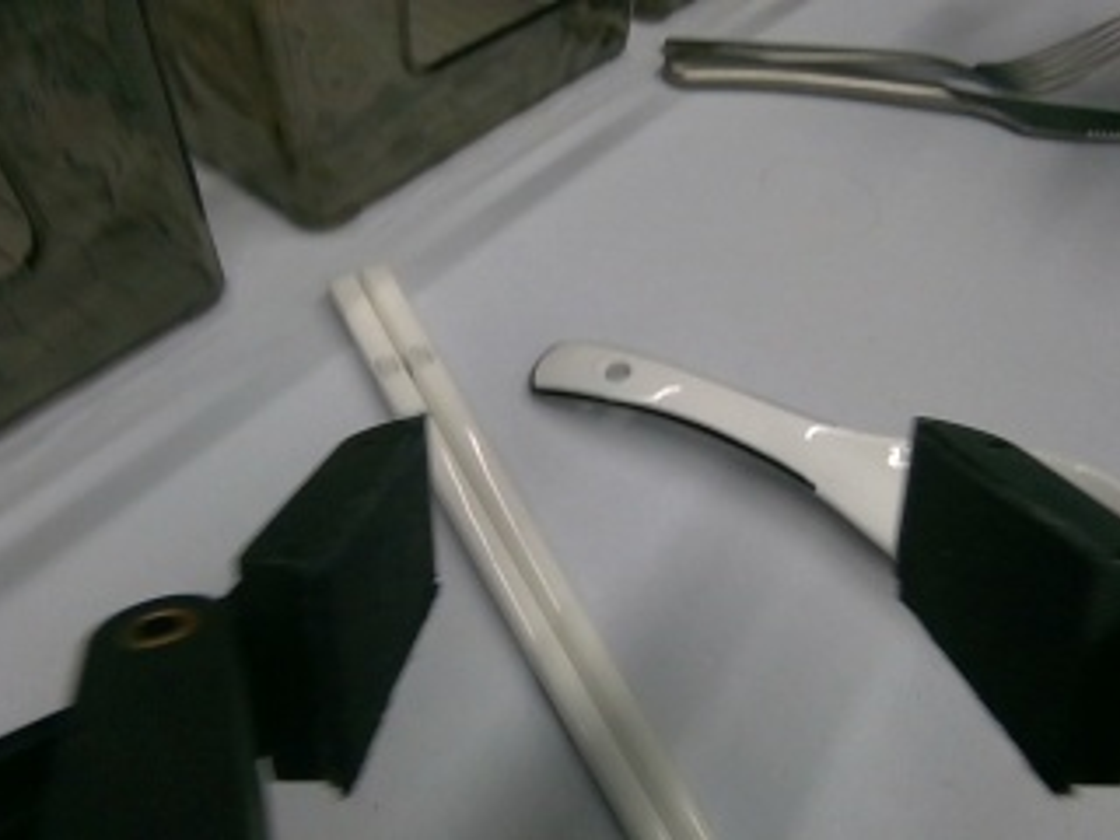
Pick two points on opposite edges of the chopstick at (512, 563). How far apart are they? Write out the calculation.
Real size ≈ 1.4 cm
Edges: (485, 580), (545, 545)
Size in pixels = √((545 - 485)² + (580 - 545)²) = 69 px
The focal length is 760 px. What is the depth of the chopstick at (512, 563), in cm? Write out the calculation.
Depth = focal length × real size / size in pixels = 760 × 1.4 / 69 = 15.4 cm
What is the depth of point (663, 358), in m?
0.193
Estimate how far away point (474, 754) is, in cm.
13.2
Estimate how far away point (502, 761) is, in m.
0.132
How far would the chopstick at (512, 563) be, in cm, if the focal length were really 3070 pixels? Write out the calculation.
Depth = focal length × real size / size in pixels = 3070 × 1.4 / 69 = 62.3 cm
